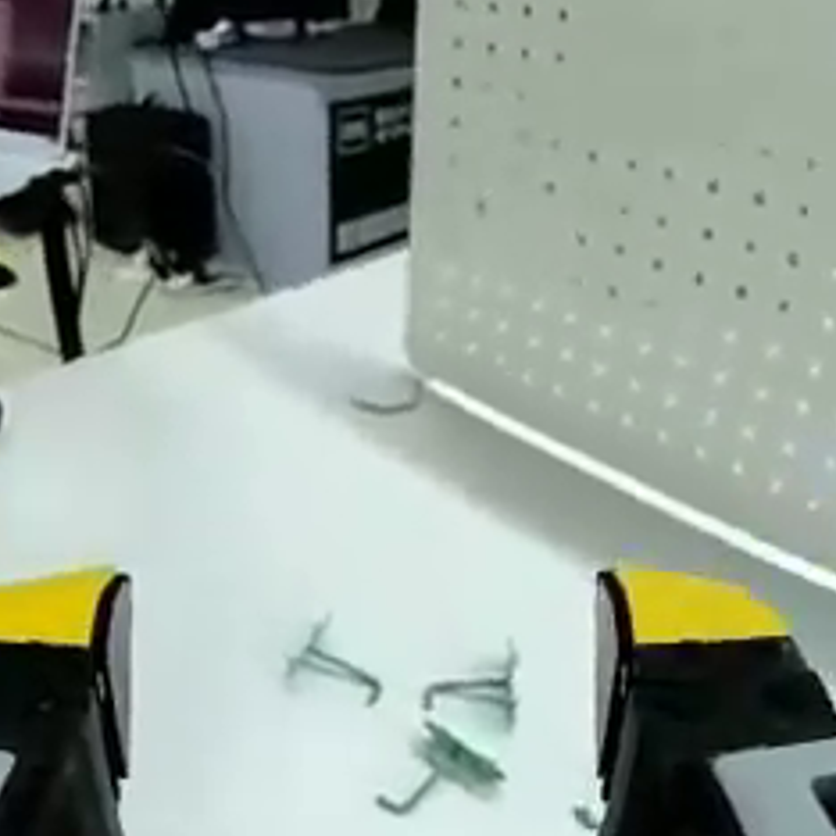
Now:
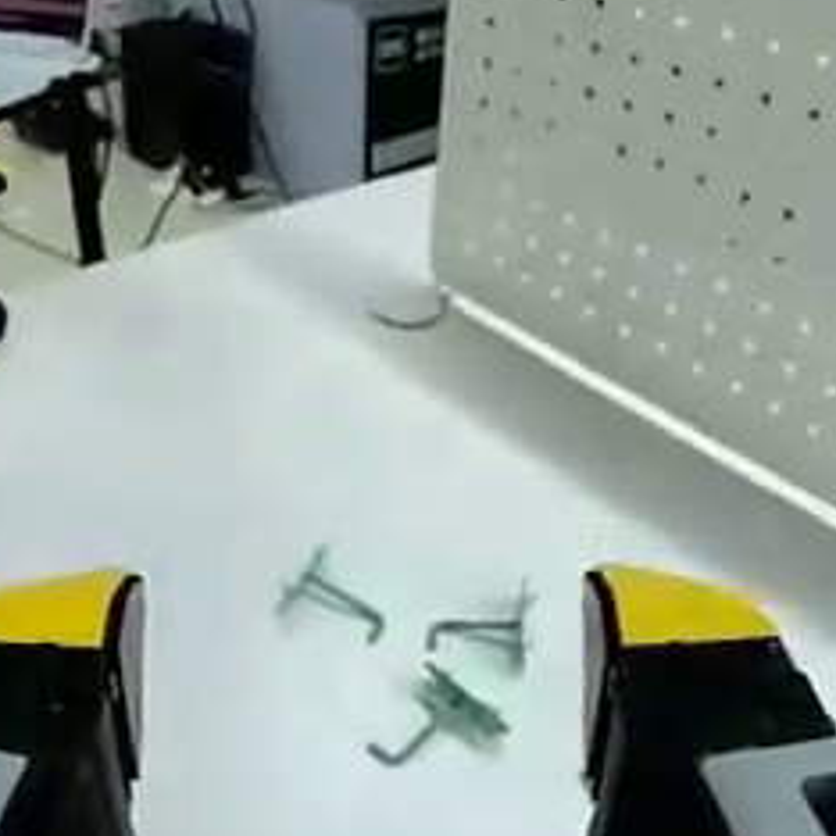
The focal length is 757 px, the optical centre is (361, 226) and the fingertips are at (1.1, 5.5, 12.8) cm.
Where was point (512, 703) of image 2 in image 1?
[506, 753]
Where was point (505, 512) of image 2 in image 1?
[491, 580]
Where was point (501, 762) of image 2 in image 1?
[499, 806]
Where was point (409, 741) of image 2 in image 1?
[412, 792]
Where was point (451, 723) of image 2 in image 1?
[451, 773]
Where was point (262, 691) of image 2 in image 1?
[273, 751]
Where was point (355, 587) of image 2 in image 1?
[353, 656]
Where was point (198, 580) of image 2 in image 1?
[205, 649]
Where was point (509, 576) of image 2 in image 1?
[496, 639]
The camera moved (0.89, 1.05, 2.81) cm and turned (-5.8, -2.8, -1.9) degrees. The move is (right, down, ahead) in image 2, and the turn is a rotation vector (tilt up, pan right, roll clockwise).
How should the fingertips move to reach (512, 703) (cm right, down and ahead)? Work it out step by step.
In image 1: (506, 753)
Lens distortion: too large to triangulate
Depth ≈ 25.7 cm
Right of the camera ≈ 6.1 cm
Down from the camera ≈ 19.2 cm
Offset = (right, down, depth) − fingertips = (6.1, 19.2, 25.7) − (1.1, 5.5, 12.8) = (5.0, 13.7, 12.9) cm
Is that point where the fingertips would close? no
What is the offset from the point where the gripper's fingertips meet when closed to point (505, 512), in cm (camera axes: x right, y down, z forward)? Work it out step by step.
In image 1: (491, 580)
Lens distortion: too large to triangulate
Depth ≈ 35.8 cm
Right of the camera ≈ 7.3 cm
Down from the camera ≈ 14.5 cm
Offset = (right, down, depth) − fingertips = (7.3, 14.5, 35.8) − (1.1, 5.5, 12.8) = (6.2, 9.0, 23.0) cm
Is that point where the fingertips would close? no
